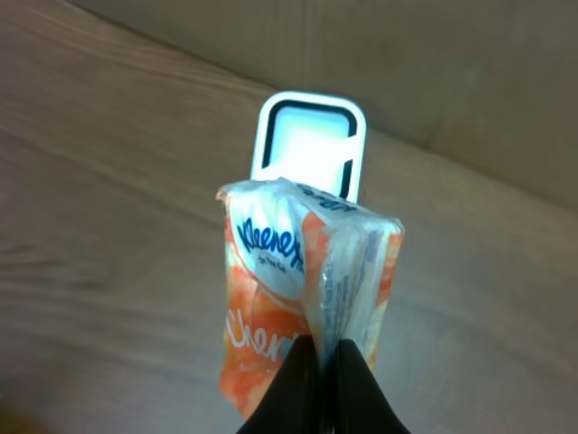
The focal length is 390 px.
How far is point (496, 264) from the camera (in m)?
0.38
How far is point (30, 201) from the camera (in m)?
0.38
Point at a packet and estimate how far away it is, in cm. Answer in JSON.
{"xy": [313, 247], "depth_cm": 8.9}
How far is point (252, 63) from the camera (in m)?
0.43
